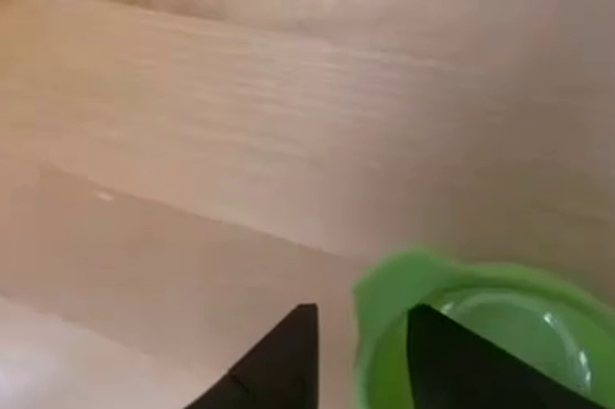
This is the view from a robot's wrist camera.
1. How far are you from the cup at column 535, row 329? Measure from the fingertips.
The fingertips are 33 millimeters from the cup at column 535, row 329.
